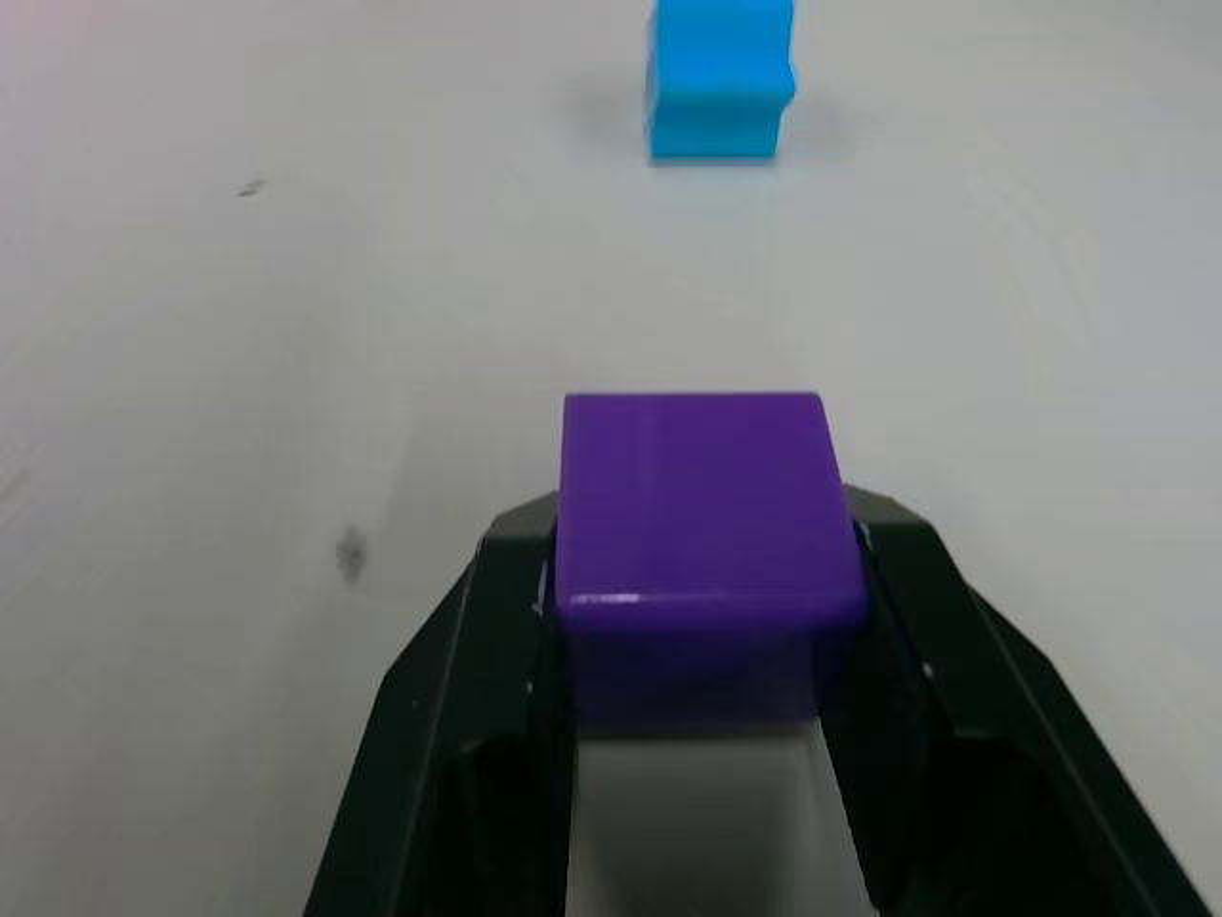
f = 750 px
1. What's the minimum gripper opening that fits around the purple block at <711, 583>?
2.8 cm or so.
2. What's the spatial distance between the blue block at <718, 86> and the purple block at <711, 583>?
Looks like 12.2 cm.
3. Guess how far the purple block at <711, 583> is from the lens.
The purple block at <711, 583> sits about 6.7 cm away.
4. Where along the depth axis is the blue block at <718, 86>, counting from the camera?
Its depth is about 15.1 cm.
